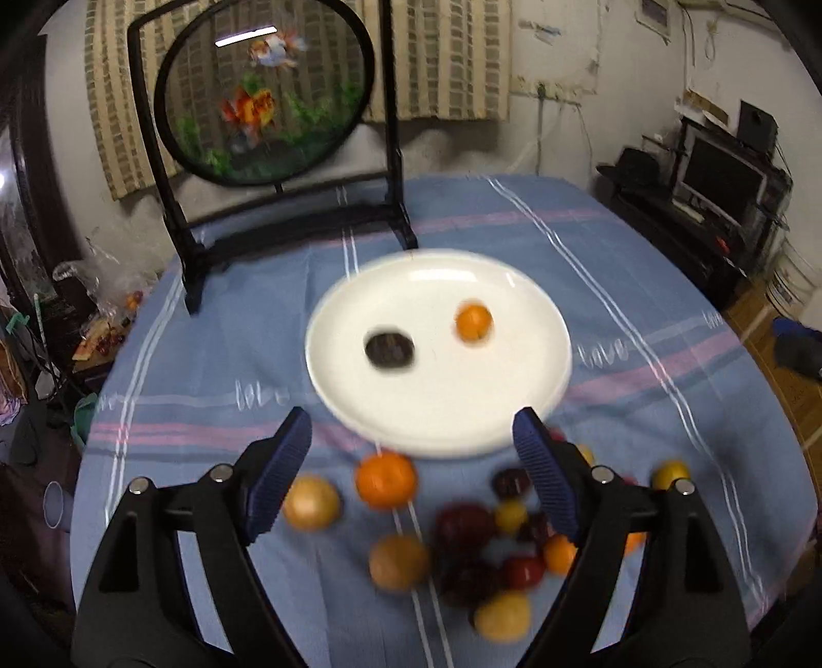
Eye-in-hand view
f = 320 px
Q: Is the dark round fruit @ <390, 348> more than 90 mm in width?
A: No.
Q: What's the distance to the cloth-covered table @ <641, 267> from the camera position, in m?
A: 0.390 m.
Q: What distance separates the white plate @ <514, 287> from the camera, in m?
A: 0.347 m.
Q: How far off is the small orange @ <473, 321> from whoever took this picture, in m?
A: 0.295 m.
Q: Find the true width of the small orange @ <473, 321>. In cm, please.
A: 3.9 cm.
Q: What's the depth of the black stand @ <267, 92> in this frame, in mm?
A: 289 mm.
